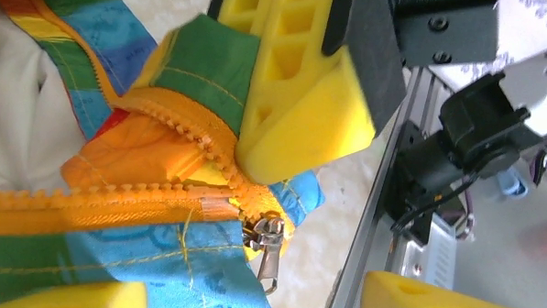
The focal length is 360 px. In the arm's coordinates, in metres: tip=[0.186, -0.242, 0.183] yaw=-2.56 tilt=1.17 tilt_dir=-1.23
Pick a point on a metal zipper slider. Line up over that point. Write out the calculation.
Metal zipper slider: at (268, 240)
Where the gripper would land: (254, 287)
Gap right in the picture ≈ 0.005 m
Gap up in the picture ≈ 0.015 m
Picture right, in the arm's axes = (cos(yaw), sin(yaw)) = (cos(-2.56), sin(-2.56)) = (-0.836, -0.549)
Picture up, in the arm's axes = (-sin(yaw), cos(yaw)) = (0.549, -0.836)
Move = gap right × picture right + gap up × picture up = 0.005 × (-0.836, -0.549) + 0.015 × (0.549, -0.836) = (0.004, -0.015) m
New position = tip + move = (0.186, -0.242) + (0.004, -0.015) = (0.190, -0.257) m
Distance to move = √(0.004² + (-0.015)²) = 0.016 m
Lined up before the move (within 0.02 m)? 0.016 < 0.02, so yes
